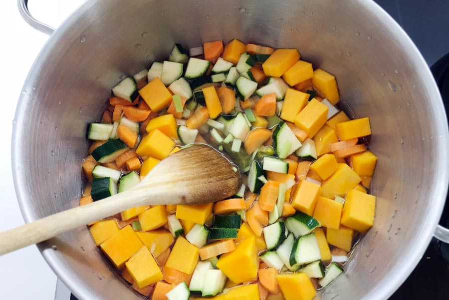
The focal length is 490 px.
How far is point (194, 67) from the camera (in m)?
0.334
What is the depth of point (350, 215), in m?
0.294
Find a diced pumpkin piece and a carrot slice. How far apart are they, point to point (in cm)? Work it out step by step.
Diced pumpkin piece: at (240, 261), depth ≈ 29.0 cm
Carrot slice: at (216, 249), depth ≈ 30.0 cm
Gap across the image ≈ 1.5 cm
Depth gap = 30.0 − 29.0 = 1.0 cm
Distance = √(gap across the image² + depth gap²) = √(1.5² + 1.0²) = 1.8 cm
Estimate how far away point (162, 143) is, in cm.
31.5
